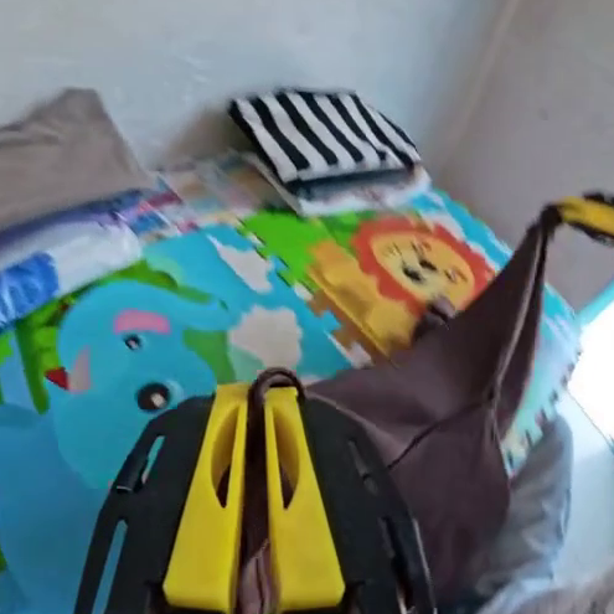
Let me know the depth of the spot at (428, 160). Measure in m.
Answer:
Estimated at 1.786 m.
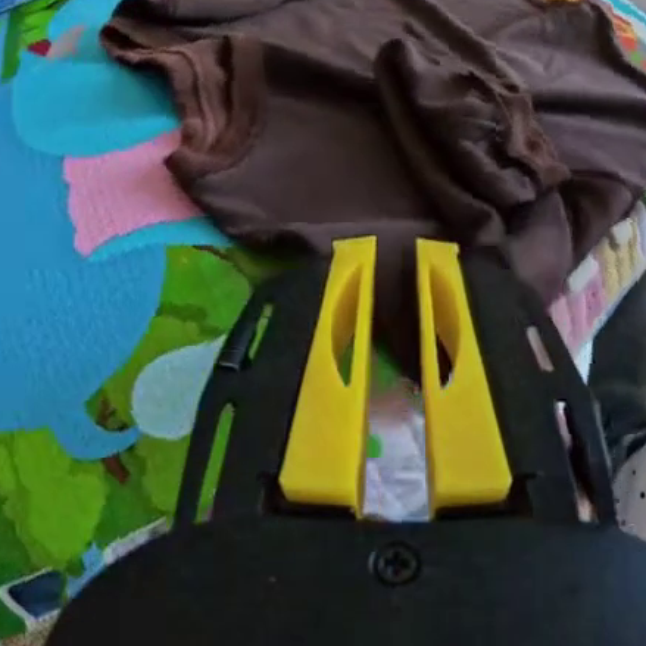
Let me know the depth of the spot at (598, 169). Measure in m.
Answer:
Estimated at 0.325 m.
